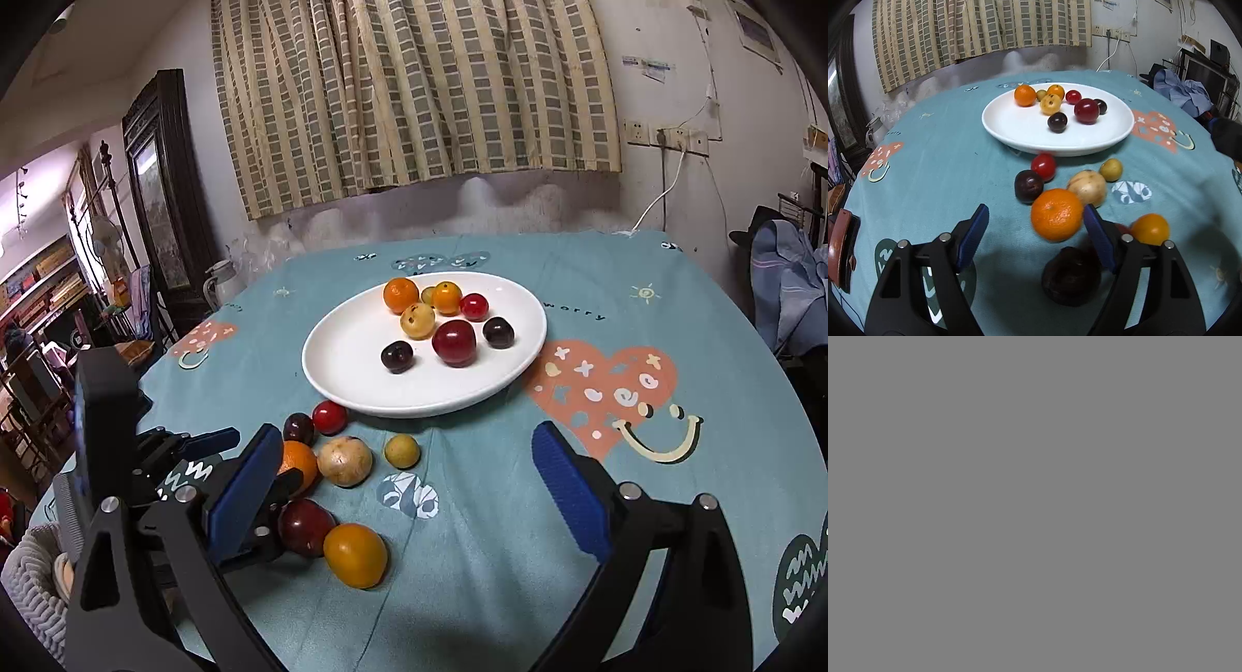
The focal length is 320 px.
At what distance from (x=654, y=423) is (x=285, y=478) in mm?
269

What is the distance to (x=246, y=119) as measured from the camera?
0.967 metres

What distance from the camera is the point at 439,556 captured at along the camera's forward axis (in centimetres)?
16.0

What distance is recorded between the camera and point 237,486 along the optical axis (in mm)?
70

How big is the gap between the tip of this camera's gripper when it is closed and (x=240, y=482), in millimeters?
74

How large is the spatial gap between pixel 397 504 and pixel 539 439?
0.130m

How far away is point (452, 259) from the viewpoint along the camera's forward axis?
0.532 meters

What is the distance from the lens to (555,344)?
0.966ft

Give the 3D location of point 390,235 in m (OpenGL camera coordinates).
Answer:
(-0.076, 0.394, -1.182)

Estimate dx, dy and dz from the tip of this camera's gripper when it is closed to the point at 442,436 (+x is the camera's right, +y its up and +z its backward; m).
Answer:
(0.024, -0.040, -0.111)

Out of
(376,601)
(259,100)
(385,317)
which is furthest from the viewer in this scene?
(259,100)

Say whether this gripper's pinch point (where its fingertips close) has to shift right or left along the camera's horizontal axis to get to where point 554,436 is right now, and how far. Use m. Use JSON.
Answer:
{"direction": "right", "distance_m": 0.048}

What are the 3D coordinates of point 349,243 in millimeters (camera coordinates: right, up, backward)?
(-251, 391, -1255)

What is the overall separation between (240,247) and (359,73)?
1.080 m

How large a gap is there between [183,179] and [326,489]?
1.671 meters

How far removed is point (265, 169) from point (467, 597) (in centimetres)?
134.6

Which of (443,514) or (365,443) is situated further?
(365,443)

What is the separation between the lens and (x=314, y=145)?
0.930 meters

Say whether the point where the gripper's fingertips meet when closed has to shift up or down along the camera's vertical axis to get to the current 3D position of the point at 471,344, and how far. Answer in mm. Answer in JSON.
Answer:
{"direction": "up", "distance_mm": 31}

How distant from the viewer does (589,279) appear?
1.253 feet

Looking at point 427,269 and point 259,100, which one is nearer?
point 427,269

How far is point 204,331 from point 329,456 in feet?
1.482

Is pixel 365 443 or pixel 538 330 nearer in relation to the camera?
pixel 365 443

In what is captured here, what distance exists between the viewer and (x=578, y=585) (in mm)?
119

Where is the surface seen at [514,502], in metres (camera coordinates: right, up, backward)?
(0.068, -0.106, -0.178)

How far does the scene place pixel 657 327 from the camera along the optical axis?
0.268 m

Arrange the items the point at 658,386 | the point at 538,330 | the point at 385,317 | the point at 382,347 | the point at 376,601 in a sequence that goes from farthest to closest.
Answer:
the point at 385,317 > the point at 382,347 > the point at 538,330 > the point at 658,386 > the point at 376,601
